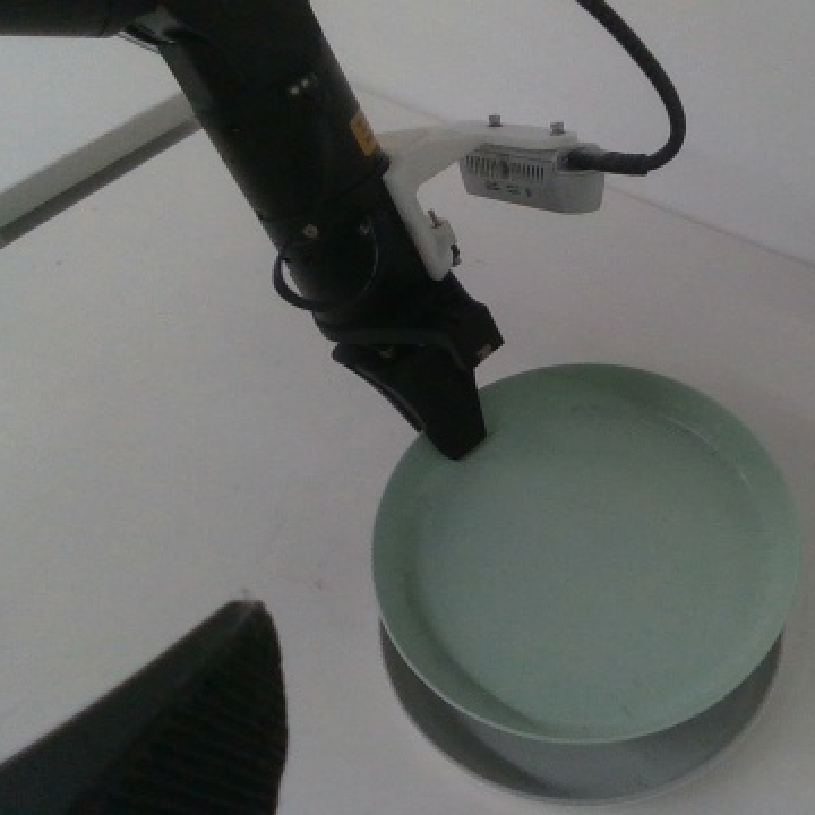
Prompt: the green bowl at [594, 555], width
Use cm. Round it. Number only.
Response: 19

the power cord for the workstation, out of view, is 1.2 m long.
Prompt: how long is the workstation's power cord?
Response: 1.2 m

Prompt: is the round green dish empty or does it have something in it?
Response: empty

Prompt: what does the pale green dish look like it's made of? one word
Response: plastic

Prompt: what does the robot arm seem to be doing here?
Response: gripping a plate by its rim

